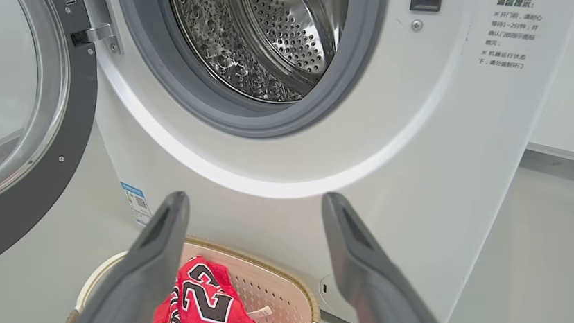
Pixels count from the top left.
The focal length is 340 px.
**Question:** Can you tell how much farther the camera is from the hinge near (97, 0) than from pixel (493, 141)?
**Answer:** ~12.0 centimeters.

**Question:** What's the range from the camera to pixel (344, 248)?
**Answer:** ~8.1 centimeters.

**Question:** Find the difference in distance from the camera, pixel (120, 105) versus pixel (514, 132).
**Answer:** ~21.1 centimeters.

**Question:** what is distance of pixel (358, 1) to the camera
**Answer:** ~28.1 centimeters.

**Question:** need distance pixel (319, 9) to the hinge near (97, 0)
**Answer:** ~42.3 centimeters.

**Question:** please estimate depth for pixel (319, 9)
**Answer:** ~68.5 centimeters.

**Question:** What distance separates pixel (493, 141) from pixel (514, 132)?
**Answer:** ~1.5 centimeters.

